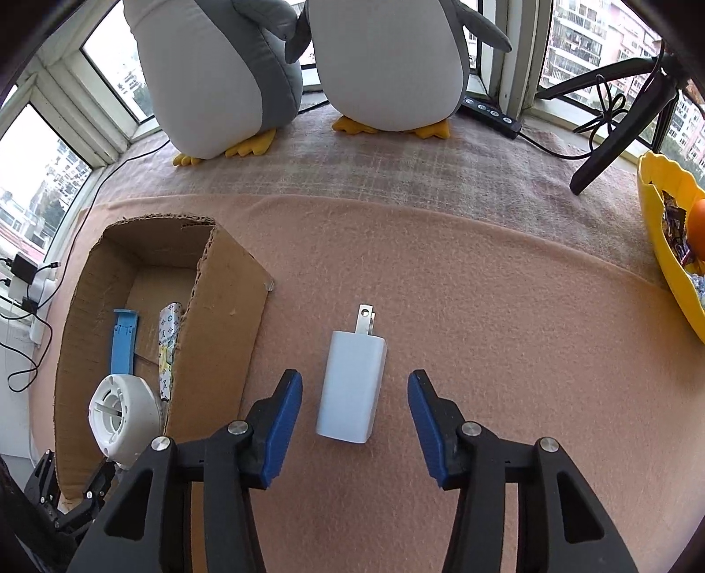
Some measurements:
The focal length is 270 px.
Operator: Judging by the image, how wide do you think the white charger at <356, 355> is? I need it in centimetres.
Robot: 2.4 centimetres
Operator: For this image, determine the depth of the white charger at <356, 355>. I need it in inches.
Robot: 4.5 inches
